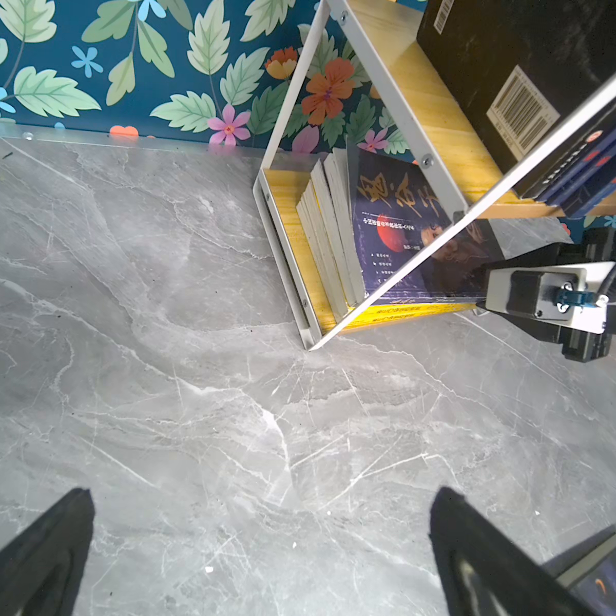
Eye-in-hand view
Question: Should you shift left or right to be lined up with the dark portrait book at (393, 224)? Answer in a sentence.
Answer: To reach the dark portrait book at (393, 224), the hand has to go right.

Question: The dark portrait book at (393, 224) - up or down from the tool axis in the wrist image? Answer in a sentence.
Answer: In this camera frame, the fingers aim at the dark portrait book at (393, 224) once they move up.

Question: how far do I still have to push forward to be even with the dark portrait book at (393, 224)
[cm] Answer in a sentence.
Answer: Measured along the approach axis, the fingertips are short of the dark portrait book at (393, 224) by 26.9 centimeters.

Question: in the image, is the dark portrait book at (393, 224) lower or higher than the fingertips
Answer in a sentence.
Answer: The dark portrait book at (393, 224) is higher in the image.

